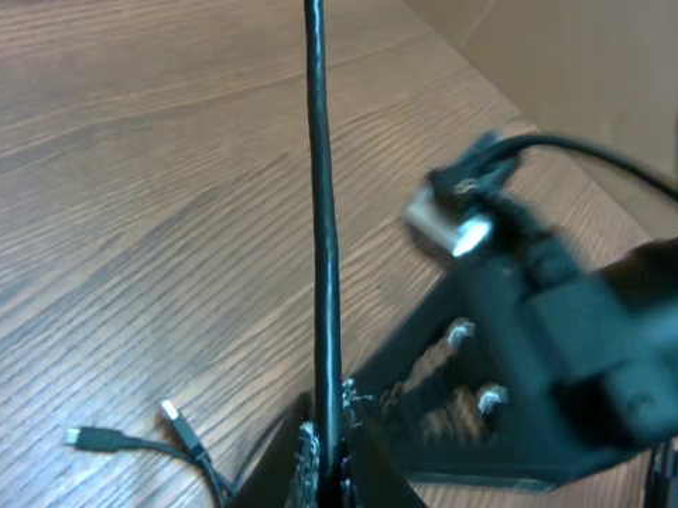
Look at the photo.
Q: Of the surface at column 369, row 322 and the surface at column 459, row 253, which sits deeper in the scene? Use a full sentence.
A: Measured from the camera, the farther of the surface at column 369, row 322 and the surface at column 459, row 253 is the surface at column 369, row 322.
Q: What's the depth of the surface at column 302, row 356 in this frame? Use a full sentence.
A: The surface at column 302, row 356 is at a depth of 36 cm.
Q: depth from camera for the surface at column 44, row 428
Use a full sentence.
A: The estimated depth of the surface at column 44, row 428 from the camera is 26 cm.
Q: Need depth of the surface at column 633, row 105 from the camera. Use a full sentence.
A: Seen from the camera, the surface at column 633, row 105 lies at a depth of 71 cm.
Q: What depth does the camera see the surface at column 633, row 278 at? Use a full sentence.
A: The camera is separated from the surface at column 633, row 278 by 15 cm.
